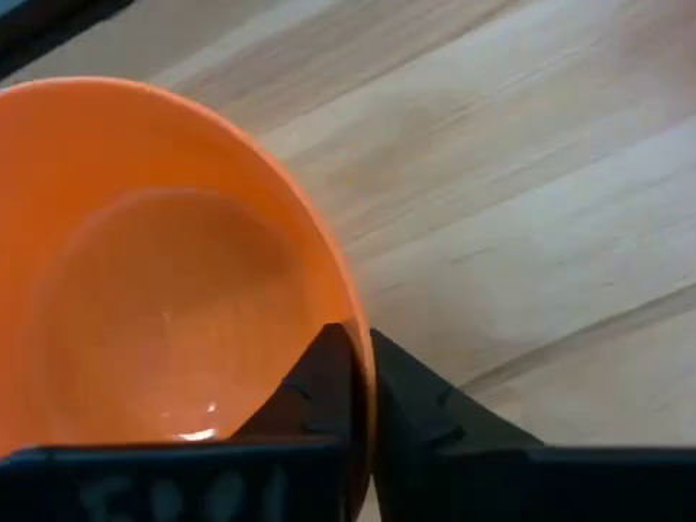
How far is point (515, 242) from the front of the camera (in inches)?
5.10

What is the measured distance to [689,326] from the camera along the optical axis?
0.414 feet

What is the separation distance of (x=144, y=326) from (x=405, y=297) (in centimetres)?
7.7

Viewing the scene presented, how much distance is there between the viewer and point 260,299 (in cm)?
13.3

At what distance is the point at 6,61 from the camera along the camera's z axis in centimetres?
13.7

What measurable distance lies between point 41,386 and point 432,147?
0.131 meters

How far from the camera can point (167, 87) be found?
138 mm

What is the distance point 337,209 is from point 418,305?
0.035 m

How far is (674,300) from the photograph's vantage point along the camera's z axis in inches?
4.97

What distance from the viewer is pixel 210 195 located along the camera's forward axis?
12.9cm

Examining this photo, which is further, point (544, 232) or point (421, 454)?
point (544, 232)

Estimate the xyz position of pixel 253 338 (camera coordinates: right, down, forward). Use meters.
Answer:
(-0.028, 0.022, 0.134)

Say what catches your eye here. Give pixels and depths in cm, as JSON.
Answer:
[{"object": "orange mini bowl", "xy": [65, 276], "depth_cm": 13.1}]

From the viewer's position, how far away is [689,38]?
0.126 m

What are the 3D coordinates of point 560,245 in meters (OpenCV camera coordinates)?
(0.056, -0.004, 0.129)

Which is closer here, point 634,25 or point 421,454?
point 421,454

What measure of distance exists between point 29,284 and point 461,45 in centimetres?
13.8
